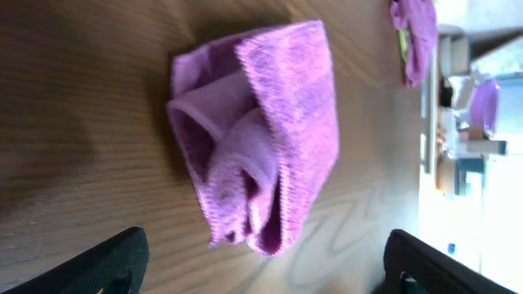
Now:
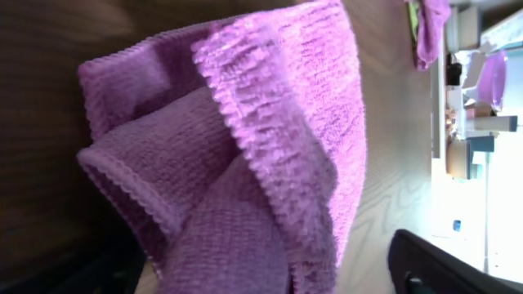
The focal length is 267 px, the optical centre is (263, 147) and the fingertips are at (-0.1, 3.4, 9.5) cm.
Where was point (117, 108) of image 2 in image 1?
[188, 81]
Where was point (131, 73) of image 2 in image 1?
[197, 63]
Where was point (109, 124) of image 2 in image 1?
[185, 90]
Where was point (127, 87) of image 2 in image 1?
[195, 71]
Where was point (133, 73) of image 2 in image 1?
[198, 63]
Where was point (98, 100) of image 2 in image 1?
[181, 76]
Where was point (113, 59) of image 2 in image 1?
[189, 55]
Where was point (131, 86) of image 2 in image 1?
[197, 71]
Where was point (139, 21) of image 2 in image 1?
[197, 36]
